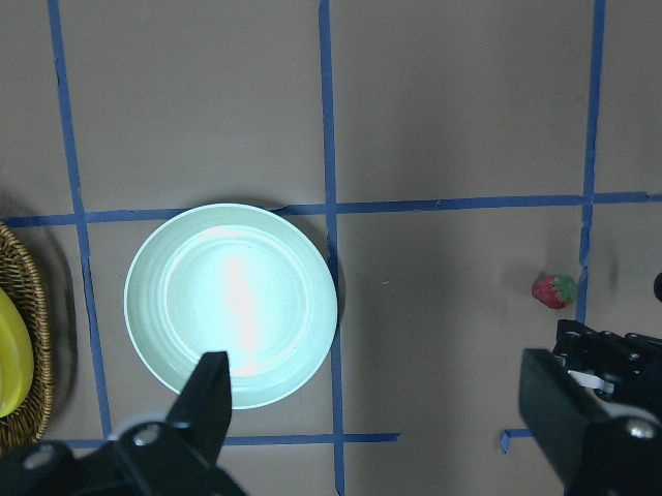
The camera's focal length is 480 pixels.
Operator: So how far away from us is the point at (264, 238) in this picture?
Robot: about 44.7 cm
Operator: So how far away from us is the point at (411, 401) in this picture?
Robot: about 48.5 cm
Operator: So how far away from us is the point at (245, 265) in this picture?
Robot: about 45.6 cm
Operator: So how far away from us is the point at (353, 79) in this picture?
Robot: about 43.1 cm
Operator: So how far away from us is the point at (347, 74) in this picture?
Robot: about 43.0 cm
Operator: So how far away from us is the point at (447, 353) in this picture?
Robot: about 47.6 cm
Operator: Tell me how far it is between the point at (353, 79) and the point at (264, 238).
Robot: about 16.4 cm
